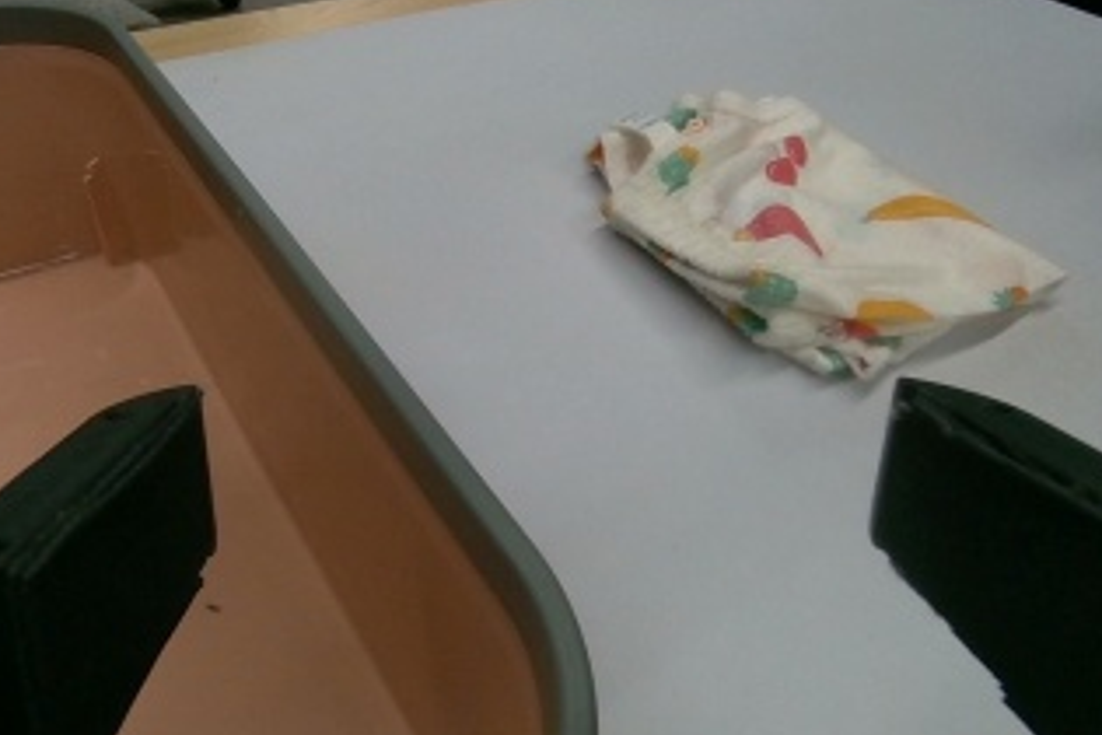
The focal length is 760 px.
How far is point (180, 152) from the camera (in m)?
0.19
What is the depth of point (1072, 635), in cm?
6.8
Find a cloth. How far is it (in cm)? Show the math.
Position in the image: (841, 260)
Edges: (623, 123), (947, 330)
Apparent span = sqrt((947 - 623)**2 + (330 - 123)**2) = 384 px
Real span ~ 15.0 cm
Depth = focal length * real span / apparent span = 760 * 15.0 / 384 = 29.7 cm
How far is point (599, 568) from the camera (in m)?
0.20
